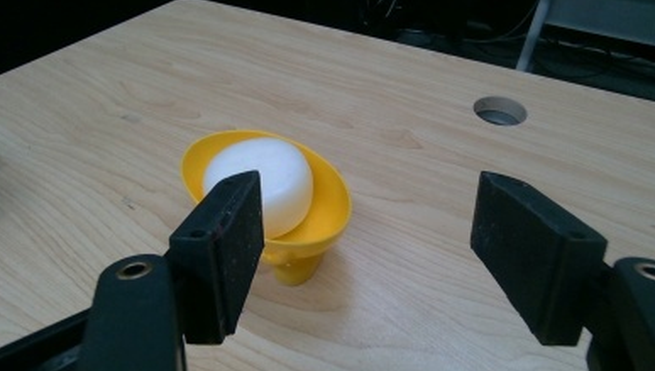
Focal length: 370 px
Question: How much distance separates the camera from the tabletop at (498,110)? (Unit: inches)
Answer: 14.7 inches

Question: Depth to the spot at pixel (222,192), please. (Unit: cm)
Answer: 9.0 centimetres

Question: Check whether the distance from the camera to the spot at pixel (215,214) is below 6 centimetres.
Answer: nope

